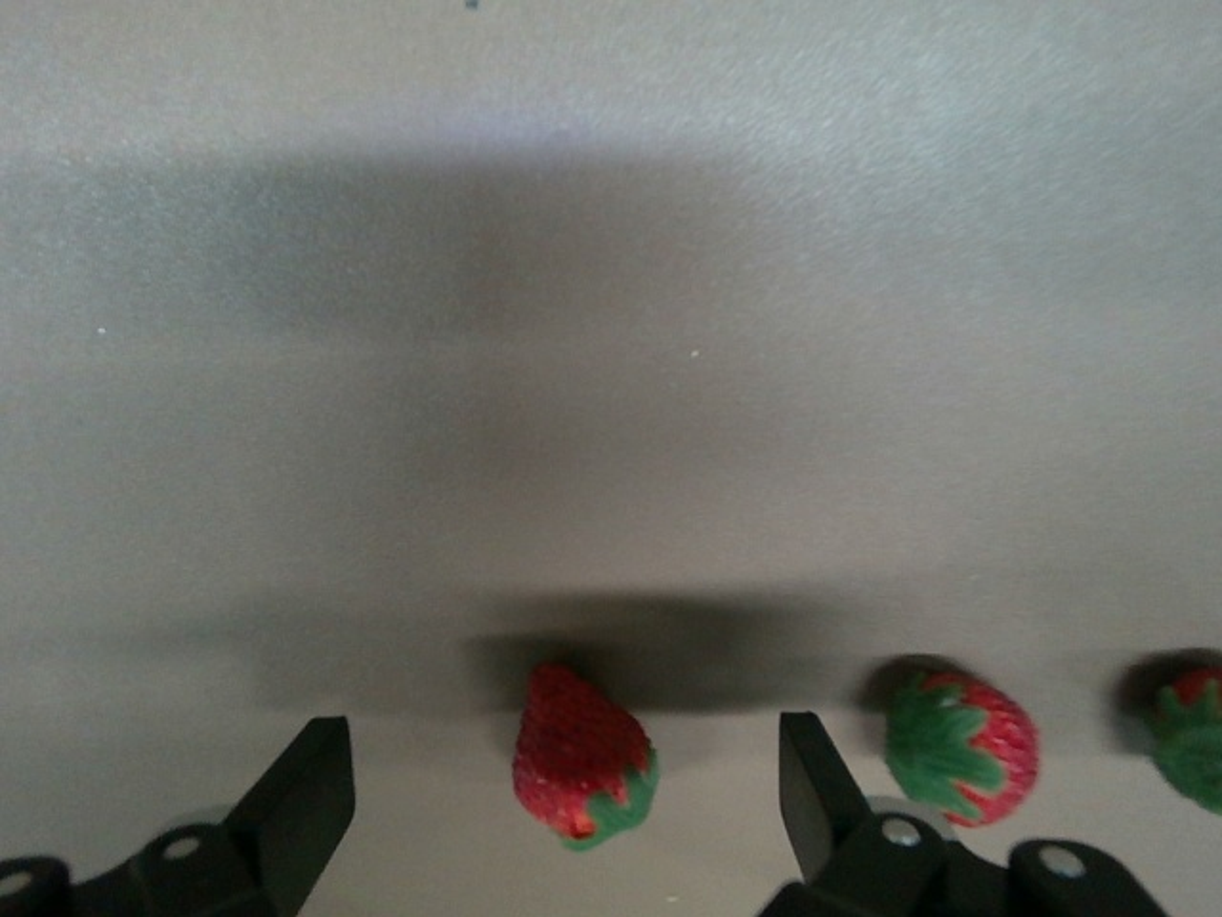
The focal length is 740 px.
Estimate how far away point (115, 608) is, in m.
0.17
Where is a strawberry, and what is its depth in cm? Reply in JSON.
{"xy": [583, 763], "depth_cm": 15.2}
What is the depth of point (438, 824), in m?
0.19
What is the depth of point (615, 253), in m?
0.14
